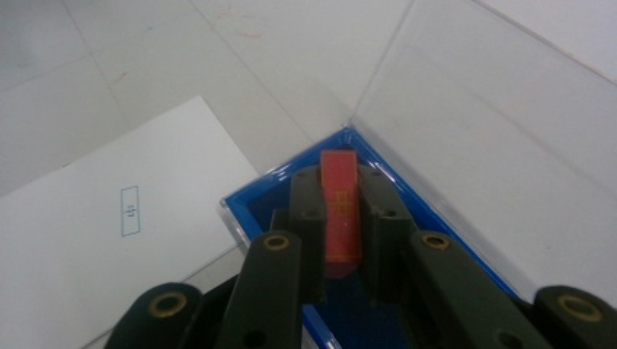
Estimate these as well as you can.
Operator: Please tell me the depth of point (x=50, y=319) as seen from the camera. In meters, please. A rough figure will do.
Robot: It's about 0.15 meters away.
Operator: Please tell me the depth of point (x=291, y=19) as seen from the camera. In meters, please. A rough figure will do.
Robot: It's about 0.26 meters away.
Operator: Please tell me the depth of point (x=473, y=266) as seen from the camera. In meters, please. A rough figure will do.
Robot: It's about 0.06 meters away.
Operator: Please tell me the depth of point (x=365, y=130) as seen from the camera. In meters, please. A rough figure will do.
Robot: It's about 0.20 meters away.
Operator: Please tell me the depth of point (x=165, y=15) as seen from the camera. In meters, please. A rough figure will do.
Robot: It's about 0.27 meters away.
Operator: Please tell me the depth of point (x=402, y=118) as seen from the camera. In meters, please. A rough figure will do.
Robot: It's about 0.20 meters away.
